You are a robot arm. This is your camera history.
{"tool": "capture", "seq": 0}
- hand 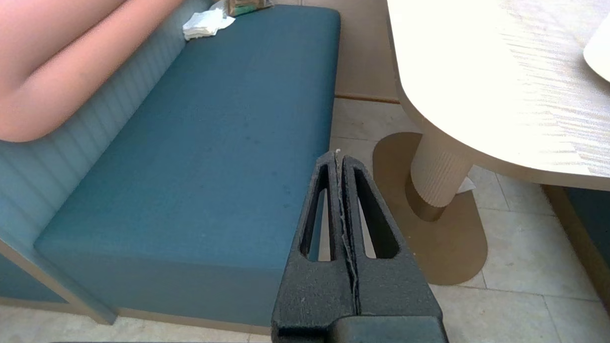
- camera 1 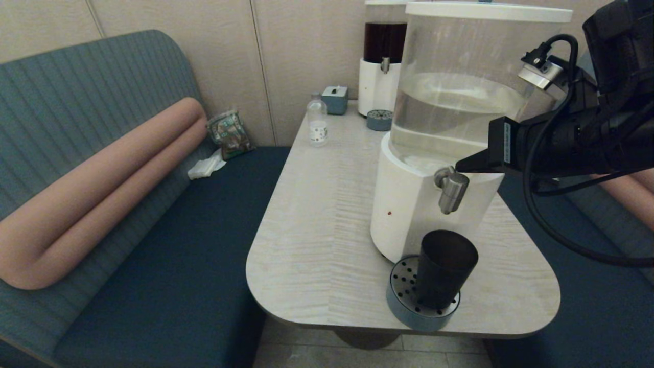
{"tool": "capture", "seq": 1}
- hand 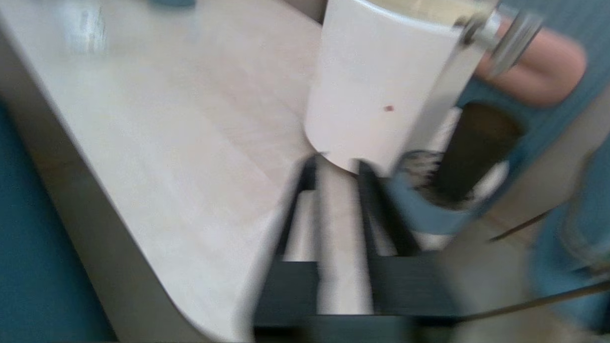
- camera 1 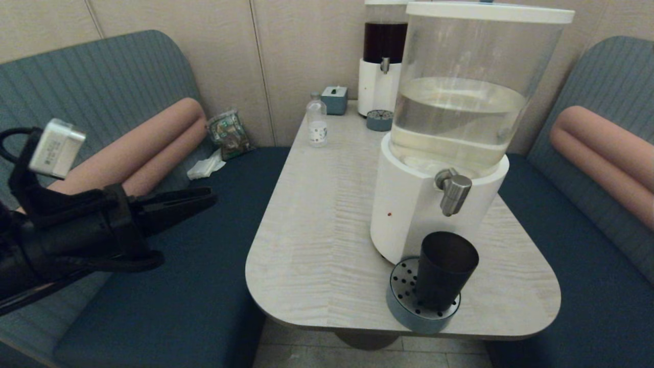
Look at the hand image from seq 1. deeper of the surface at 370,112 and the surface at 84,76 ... The surface at 84,76.
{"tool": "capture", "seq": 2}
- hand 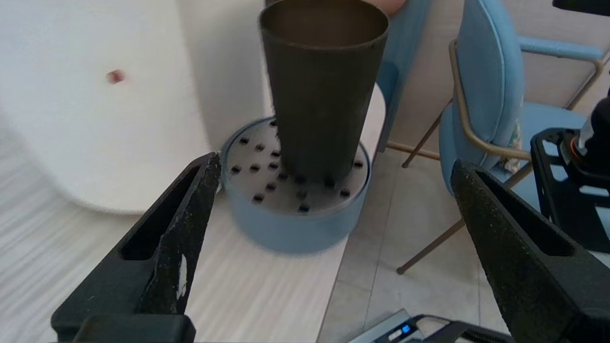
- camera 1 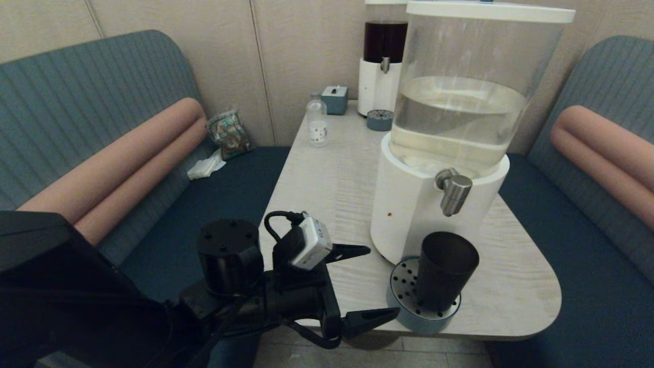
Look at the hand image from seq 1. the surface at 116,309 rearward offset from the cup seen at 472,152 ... 23.6 in.
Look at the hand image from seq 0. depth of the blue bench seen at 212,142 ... 29.5 in.
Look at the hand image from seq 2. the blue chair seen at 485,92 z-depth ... 27.3 in.
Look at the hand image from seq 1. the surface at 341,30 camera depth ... 15.5 in.
